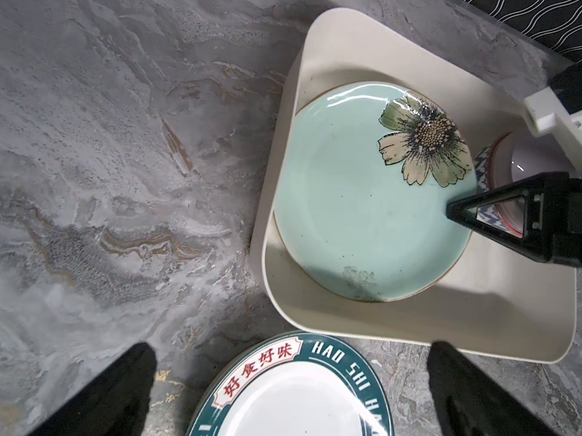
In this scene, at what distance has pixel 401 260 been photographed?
29.3 centimetres

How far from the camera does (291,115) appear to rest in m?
0.207

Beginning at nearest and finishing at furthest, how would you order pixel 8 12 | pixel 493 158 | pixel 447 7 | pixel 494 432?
pixel 494 432, pixel 8 12, pixel 493 158, pixel 447 7

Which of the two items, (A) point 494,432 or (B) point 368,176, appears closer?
(A) point 494,432

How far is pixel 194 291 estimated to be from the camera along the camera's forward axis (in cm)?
25.8

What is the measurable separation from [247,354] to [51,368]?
14.3 cm

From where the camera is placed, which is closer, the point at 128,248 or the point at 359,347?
the point at 128,248

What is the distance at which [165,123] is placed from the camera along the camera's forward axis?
25.6 cm

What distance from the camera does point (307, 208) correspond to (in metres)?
0.279

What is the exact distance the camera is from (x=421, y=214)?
0.292m

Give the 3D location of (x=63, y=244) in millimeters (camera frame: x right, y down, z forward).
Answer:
(-176, 18, 226)

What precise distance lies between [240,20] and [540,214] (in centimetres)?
31.9

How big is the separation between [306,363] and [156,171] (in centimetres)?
20.2

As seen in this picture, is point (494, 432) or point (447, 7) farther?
point (447, 7)

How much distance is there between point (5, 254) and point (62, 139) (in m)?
0.088

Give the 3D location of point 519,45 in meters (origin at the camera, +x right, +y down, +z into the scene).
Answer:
(0.377, -0.267, 0.452)

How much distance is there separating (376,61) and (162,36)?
0.208 meters

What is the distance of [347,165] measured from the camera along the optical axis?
282 millimetres

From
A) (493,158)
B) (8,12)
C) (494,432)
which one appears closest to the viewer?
(494,432)

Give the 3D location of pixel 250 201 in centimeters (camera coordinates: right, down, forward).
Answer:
(-3.9, -1.6, 27.9)

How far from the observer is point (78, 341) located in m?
0.227

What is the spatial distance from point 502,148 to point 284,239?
25.7cm

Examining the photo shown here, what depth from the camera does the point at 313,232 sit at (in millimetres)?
279
